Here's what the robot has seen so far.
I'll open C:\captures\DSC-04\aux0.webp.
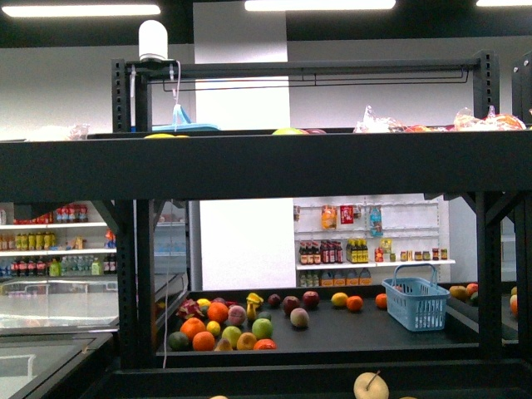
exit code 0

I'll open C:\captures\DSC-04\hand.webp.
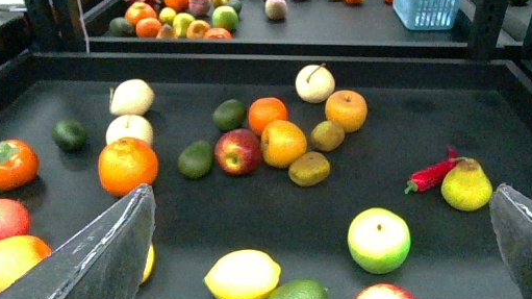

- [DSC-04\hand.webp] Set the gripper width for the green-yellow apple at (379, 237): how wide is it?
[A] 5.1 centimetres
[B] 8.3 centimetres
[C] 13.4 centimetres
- [B]
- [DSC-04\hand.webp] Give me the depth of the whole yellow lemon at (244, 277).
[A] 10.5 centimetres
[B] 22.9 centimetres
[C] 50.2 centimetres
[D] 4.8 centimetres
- [C]
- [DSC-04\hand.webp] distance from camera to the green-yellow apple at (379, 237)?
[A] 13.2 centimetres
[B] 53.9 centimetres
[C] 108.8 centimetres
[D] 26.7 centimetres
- [B]
